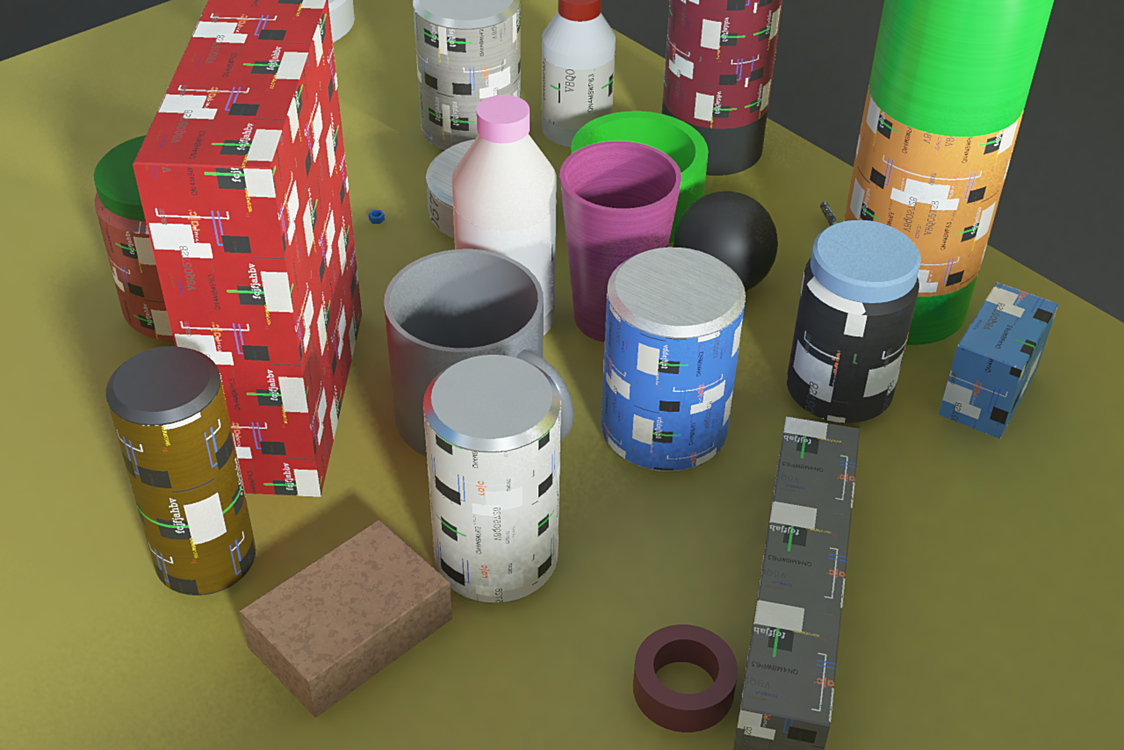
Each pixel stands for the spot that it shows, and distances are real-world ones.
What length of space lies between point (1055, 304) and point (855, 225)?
13.5cm

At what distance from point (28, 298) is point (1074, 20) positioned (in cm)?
198.7

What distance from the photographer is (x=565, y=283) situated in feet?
3.077

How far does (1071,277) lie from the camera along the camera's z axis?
190.7cm

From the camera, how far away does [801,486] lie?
0.745 meters

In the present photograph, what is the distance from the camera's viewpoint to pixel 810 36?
235.5cm

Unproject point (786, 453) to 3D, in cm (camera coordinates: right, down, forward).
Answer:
(11.9, 4.2, 76.3)

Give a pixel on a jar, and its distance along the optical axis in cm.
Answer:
(853, 320), 78.6 cm

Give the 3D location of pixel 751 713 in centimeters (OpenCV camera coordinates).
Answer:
(8.6, 15.3, 64.8)

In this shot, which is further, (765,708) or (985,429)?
(985,429)

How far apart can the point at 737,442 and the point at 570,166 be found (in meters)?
0.190

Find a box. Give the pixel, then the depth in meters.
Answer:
(800, 592), 0.695 meters

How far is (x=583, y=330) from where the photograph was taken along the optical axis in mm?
900

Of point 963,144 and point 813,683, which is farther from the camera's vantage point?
point 963,144

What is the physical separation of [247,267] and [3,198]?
39.7 centimetres

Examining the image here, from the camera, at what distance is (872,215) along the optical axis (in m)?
0.851

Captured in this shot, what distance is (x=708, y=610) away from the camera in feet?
2.445

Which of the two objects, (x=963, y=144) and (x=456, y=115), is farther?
(x=456, y=115)

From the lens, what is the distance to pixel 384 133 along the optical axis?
1.061 m
